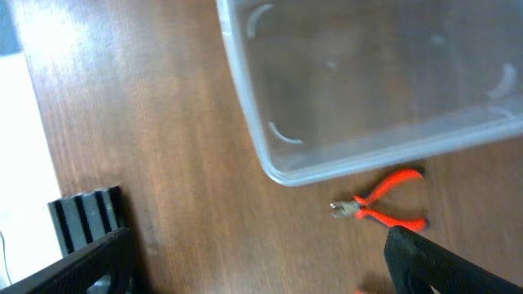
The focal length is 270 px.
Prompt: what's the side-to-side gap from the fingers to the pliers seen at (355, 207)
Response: To line the gripper up with the pliers seen at (355, 207), it needs to move 4.0in right.

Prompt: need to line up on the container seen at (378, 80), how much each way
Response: The in-plane displacement between the gripper axis and the container seen at (378, 80) amounts to 5.0in right and 0.5in up.

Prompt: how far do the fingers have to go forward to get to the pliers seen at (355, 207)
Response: Only counting the approach direction, the pliers seen at (355, 207) are forward of the fingertip plane by 6.3in.

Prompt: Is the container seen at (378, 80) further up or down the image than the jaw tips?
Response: In the image, the container seen at (378, 80) appears further up.

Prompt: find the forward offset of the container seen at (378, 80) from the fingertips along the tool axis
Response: The forward distance from the fingertips along the approach axis to the container seen at (378, 80) is 8.6in.

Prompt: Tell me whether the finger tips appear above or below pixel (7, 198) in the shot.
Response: The finger tips appear below pixel (7, 198) in the shot.

